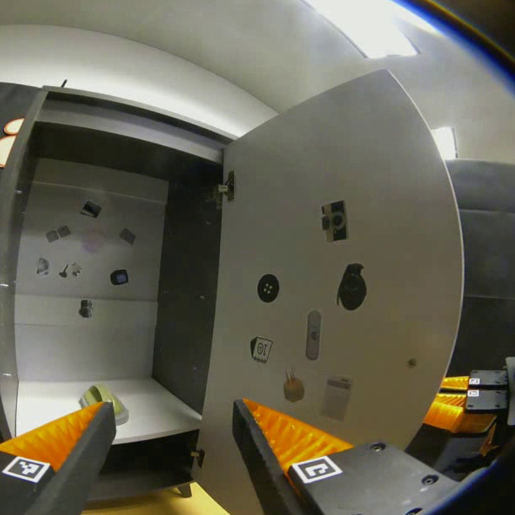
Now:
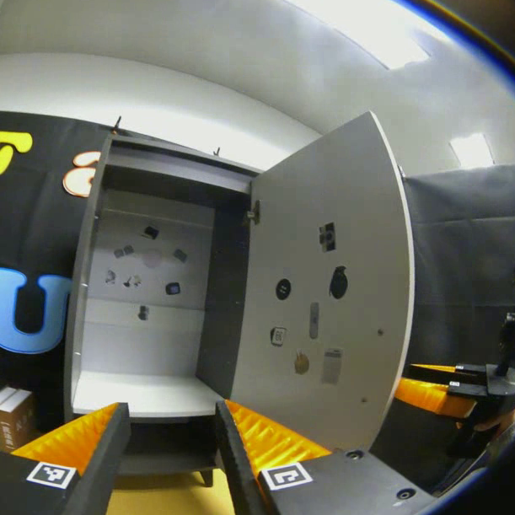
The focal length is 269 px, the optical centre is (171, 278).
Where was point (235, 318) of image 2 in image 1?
[202, 316]
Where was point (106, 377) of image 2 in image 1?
[48, 388]
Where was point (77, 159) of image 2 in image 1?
[9, 127]
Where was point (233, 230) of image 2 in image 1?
[198, 207]
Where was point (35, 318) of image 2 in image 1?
out of view
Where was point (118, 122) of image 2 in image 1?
[63, 84]
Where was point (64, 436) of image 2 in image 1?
on the gripper
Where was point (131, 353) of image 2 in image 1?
[75, 358]
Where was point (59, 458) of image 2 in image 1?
on the gripper
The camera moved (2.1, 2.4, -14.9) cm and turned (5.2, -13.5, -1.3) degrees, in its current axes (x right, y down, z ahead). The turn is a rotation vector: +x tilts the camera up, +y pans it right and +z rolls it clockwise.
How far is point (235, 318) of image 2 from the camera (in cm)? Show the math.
Match in image 1: (202, 316)
Lens distortion: too large to triangulate
Depth ≈ 62.4 cm
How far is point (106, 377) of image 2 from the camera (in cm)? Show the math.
Match in image 1: (48, 388)
Lens distortion: too large to triangulate
Depth ≈ 70.0 cm
